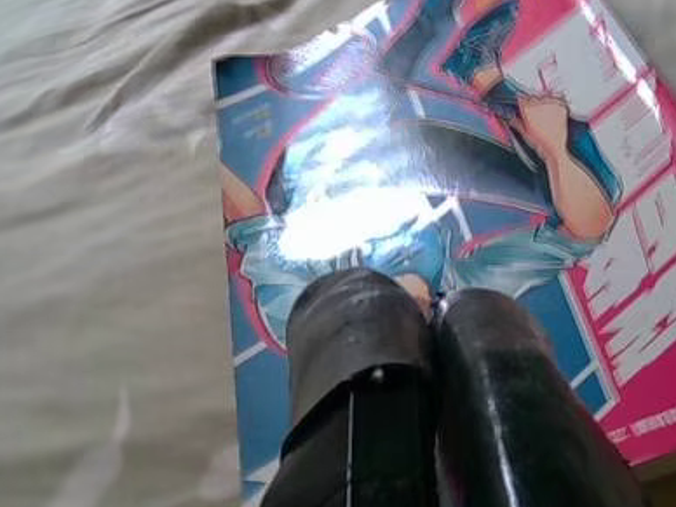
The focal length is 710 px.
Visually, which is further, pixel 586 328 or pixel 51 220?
pixel 51 220

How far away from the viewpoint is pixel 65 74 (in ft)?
1.351

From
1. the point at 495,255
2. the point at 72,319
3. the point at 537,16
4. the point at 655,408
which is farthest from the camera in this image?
the point at 72,319

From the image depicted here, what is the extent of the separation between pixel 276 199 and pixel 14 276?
15.8cm

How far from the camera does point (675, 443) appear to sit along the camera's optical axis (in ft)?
0.453

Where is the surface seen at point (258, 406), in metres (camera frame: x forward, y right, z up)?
(0.191, -0.022, -0.042)

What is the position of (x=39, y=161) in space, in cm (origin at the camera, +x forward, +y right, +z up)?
(37.3, -15.2, 4.6)

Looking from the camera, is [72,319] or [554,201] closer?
[554,201]

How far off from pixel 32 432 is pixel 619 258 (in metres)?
0.214

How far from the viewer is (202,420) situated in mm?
222

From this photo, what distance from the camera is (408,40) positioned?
253 mm

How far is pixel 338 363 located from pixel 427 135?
15.7 centimetres

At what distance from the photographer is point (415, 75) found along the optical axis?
0.240 metres

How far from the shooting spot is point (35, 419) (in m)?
0.265

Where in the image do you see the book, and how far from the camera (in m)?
[610, 218], 0.173 m

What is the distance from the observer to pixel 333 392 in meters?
0.069

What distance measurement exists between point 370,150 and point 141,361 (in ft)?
0.358

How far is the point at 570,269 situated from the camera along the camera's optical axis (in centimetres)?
17.0
